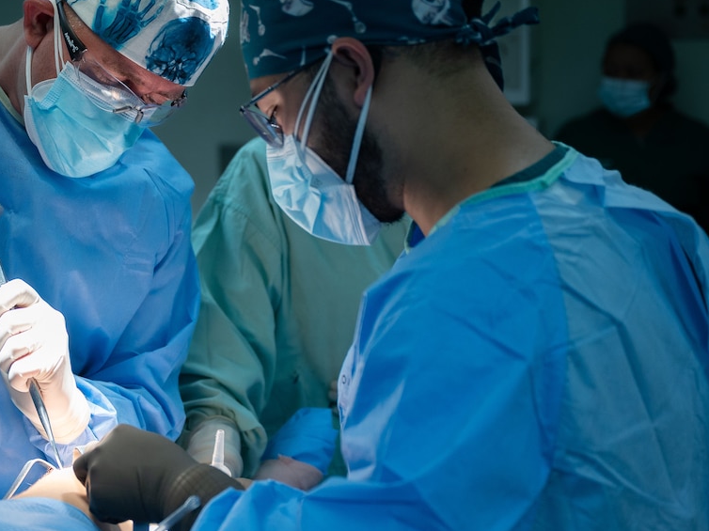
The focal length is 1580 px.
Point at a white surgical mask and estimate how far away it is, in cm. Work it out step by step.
Pixel: (320, 180)
Opposite edges: (306, 91), (339, 242)
Size in the image = √((339 − 306)² + (242 − 91)²) = 155 px
Real size ≈ 17.6 cm
Distance from the camera = focal length × real size / size in the image = 1580 × 17.6 / 155 = 179.4 cm
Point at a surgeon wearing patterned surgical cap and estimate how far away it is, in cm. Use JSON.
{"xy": [56, 209], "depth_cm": 203.6}
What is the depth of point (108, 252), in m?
2.067
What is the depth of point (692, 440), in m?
1.526
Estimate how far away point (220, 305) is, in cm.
225.9
